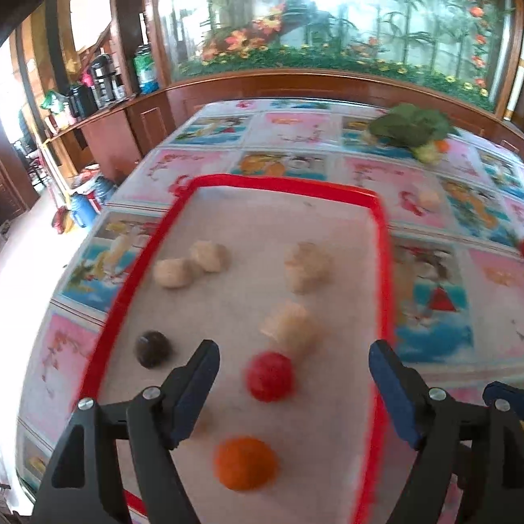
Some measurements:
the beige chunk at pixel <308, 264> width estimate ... 33 mm
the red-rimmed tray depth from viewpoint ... 222 mm
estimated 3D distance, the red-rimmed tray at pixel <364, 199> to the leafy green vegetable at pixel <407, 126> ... 195 mm
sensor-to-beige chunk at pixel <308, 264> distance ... 175 mm
